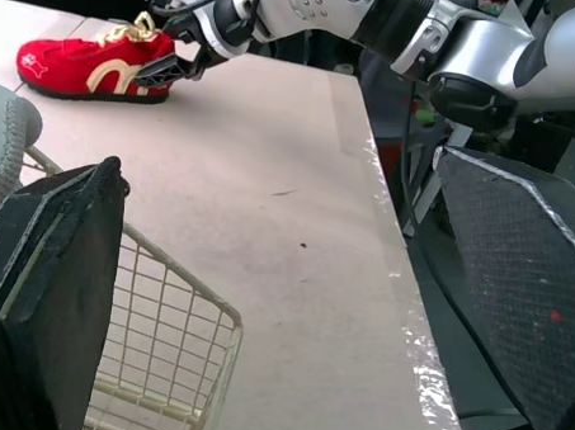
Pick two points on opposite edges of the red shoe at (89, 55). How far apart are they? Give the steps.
Real span ≈ 13.7 cm
Edge pixels: (20, 51), (156, 59)
Apparent span = √((156 - 20)² + (59 - 51)²) = 136 px
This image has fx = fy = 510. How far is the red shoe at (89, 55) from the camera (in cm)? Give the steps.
Distance = focal length · real span / apparent span = 510 · 13.7 / 136 = 51.4 cm
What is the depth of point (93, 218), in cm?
8.1
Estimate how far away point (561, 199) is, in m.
0.070
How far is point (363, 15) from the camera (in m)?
0.382
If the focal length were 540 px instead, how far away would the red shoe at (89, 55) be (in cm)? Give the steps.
Distance = focal length · real span / apparent span = 540 · 13.7 / 136 = 54.4 cm
